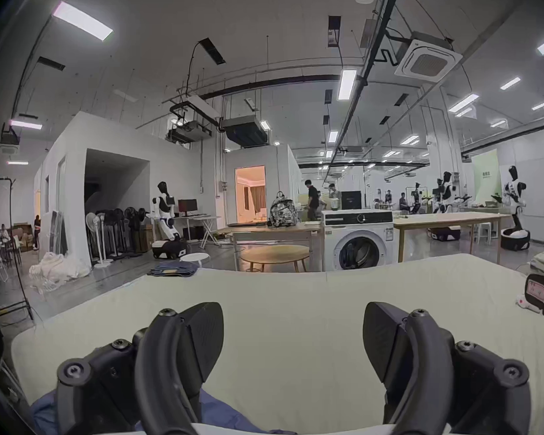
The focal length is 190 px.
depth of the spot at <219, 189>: 6459 mm
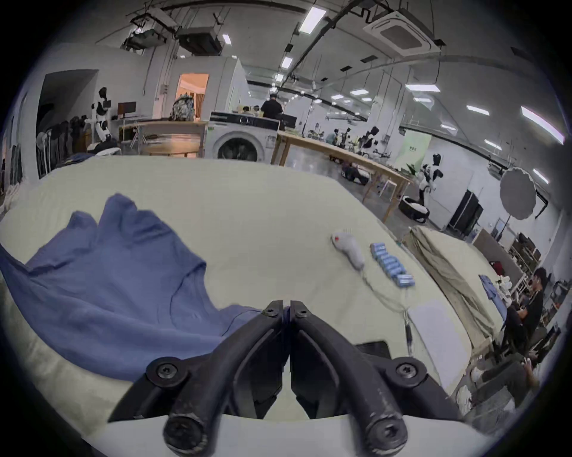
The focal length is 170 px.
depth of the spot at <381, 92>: 4359 mm
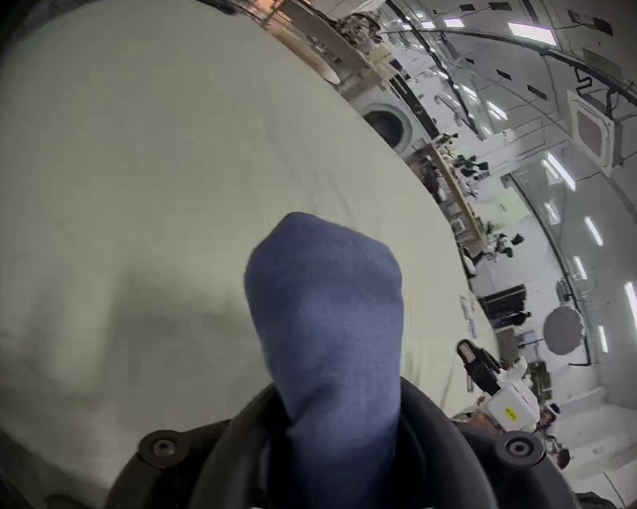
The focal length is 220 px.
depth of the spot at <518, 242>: 3092 mm
